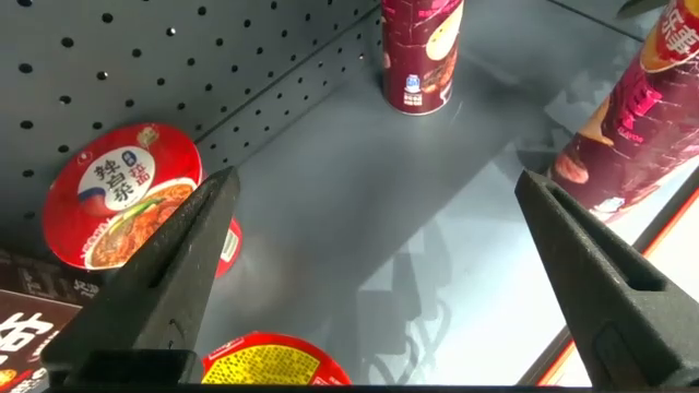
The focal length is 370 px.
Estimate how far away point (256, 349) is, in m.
0.167
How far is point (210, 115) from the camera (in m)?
0.288
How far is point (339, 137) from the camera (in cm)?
34.4
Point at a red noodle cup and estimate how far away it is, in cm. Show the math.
Position in the image: (127, 180)
Opposite edges: (56, 254), (175, 129)
Apparent size = √((175 − 56)² + (254 − 129)²) = 173 px
Physical size ≈ 9.8 cm
Depth = focal length × physical size ÷ apparent size = 370 × 9.8 ÷ 173 = 21.0 cm
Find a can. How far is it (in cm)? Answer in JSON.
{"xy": [421, 21], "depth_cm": 25.2}
